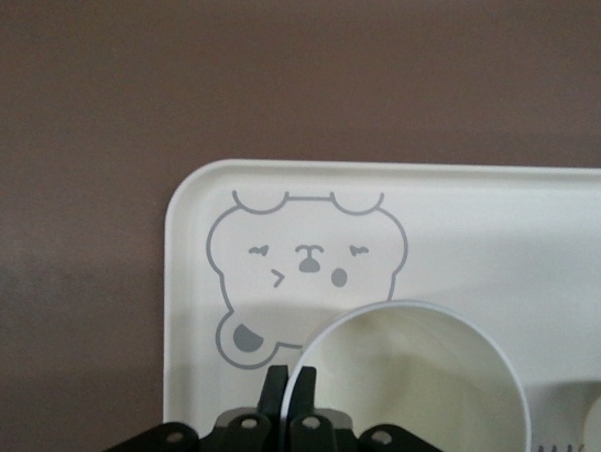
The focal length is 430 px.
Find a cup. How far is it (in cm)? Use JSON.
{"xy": [405, 364], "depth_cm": 21.2}
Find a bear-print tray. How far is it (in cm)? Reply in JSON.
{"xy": [547, 256], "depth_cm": 23.3}
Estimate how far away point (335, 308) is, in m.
0.221
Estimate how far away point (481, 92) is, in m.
0.235
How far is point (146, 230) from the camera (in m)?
0.216
